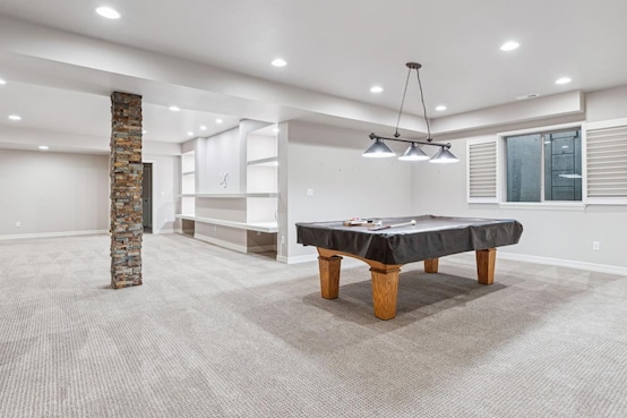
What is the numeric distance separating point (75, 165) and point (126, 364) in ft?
32.5

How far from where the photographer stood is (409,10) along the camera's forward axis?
2.91m

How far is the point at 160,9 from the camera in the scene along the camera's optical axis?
2961 mm

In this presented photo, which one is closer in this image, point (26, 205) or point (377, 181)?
point (377, 181)

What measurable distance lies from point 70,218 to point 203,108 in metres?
7.66

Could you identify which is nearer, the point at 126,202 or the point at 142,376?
the point at 142,376

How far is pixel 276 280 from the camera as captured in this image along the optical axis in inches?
185

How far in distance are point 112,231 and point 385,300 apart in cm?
323

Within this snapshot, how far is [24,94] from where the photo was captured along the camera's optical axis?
5551 millimetres

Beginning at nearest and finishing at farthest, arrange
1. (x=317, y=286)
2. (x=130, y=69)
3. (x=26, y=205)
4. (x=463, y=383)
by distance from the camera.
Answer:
1. (x=463, y=383)
2. (x=130, y=69)
3. (x=317, y=286)
4. (x=26, y=205)

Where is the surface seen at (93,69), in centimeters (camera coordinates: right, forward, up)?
(-211, 351, 134)

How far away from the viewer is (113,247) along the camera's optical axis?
4311 millimetres

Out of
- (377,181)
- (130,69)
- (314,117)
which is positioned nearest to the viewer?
(130,69)

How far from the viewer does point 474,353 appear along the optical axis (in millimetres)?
2476

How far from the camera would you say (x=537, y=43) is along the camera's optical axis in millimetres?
3499

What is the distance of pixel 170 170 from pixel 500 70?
9.45 metres

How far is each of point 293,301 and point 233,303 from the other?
614 mm

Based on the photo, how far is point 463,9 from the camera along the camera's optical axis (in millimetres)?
2879

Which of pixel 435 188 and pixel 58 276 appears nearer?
pixel 58 276

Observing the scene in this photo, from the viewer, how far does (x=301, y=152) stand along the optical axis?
5.99m

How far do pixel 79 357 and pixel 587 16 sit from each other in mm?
4754

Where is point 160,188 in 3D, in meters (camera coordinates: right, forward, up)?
(-4.52, 10.80, 0.60)

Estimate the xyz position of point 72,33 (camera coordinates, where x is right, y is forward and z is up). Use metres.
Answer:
(-2.20, 3.37, 1.61)
